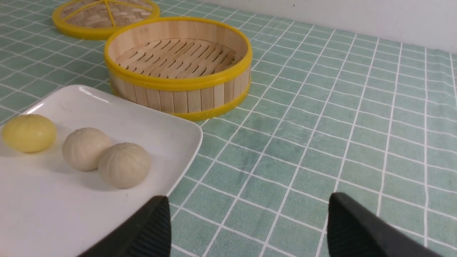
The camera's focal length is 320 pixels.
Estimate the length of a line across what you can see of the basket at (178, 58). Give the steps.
Real size: about 20.6 cm
Edge pixels: (106, 63), (250, 72)
Apparent size = sqrt((250 - 106)^2 + (72 - 63)^2) = 144 px
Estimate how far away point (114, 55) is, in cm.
50.4
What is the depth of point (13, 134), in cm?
36.6
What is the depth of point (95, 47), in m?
0.626
